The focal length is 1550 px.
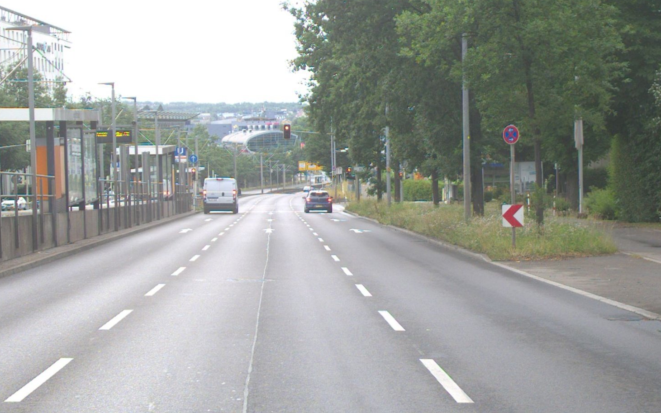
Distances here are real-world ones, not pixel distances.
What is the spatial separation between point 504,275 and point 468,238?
12567 mm

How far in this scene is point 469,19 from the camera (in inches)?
1426

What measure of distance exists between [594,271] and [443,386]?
1769cm

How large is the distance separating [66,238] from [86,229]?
380 centimetres

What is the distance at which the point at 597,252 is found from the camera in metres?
35.4

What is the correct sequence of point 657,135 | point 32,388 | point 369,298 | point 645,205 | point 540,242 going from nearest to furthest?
1. point 32,388
2. point 369,298
3. point 540,242
4. point 657,135
5. point 645,205

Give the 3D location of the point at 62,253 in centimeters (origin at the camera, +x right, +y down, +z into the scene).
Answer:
(-605, 104, 3487)

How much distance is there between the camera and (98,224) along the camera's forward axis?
147ft

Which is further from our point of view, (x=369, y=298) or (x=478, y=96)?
(x=478, y=96)

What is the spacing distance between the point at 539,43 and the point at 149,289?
1503 centimetres

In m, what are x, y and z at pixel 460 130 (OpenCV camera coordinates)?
(3.98, -2.31, 47.46)

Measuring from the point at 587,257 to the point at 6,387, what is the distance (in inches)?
945

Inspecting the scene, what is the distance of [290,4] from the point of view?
4743 centimetres

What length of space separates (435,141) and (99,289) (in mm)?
34819

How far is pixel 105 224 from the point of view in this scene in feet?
152

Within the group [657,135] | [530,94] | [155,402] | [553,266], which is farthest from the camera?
[657,135]

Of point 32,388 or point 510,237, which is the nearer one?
point 32,388

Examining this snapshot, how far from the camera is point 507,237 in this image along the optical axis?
36.0 metres

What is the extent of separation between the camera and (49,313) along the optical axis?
65.0 feet

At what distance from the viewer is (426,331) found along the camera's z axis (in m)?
17.6

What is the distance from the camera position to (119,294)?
2330 centimetres

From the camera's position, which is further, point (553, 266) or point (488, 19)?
point (488, 19)

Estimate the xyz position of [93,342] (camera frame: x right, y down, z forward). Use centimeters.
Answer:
(-244, 139, 1586)
